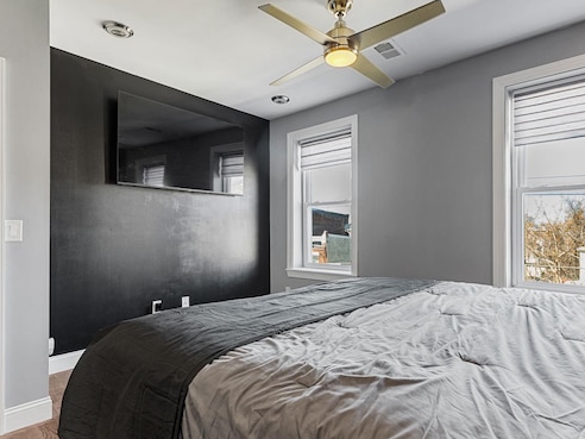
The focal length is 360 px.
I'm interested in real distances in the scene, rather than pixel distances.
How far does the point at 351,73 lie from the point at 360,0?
1.03 meters

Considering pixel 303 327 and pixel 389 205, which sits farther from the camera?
pixel 389 205

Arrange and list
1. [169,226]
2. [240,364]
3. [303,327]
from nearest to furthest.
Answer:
1. [240,364]
2. [303,327]
3. [169,226]

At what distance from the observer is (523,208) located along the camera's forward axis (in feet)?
9.16

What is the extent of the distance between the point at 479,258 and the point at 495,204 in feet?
1.48

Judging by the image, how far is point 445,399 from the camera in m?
0.76

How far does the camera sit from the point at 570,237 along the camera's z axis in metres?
2.60

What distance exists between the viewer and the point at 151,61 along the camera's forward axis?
3178 millimetres

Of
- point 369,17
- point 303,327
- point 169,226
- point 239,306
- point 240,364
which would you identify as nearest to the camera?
point 240,364

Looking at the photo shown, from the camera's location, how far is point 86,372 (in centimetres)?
132

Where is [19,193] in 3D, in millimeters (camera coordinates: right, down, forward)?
(-1584, -150, 2173)

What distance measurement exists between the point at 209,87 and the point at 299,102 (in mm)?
987

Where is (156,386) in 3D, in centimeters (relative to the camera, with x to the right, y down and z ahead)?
(-39, 48, 105)

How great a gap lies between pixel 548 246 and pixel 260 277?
10.2ft

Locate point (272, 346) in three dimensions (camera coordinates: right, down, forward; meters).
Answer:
(-0.06, 0.39, 1.10)

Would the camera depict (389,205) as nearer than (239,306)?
No

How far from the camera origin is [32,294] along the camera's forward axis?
2.21 metres

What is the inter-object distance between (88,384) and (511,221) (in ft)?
9.62

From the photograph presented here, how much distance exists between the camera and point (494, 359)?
99 cm

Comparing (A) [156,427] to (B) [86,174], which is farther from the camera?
(B) [86,174]

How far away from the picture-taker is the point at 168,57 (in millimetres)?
3114

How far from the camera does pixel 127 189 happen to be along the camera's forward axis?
11.1 ft

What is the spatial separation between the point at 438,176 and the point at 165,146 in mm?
2564
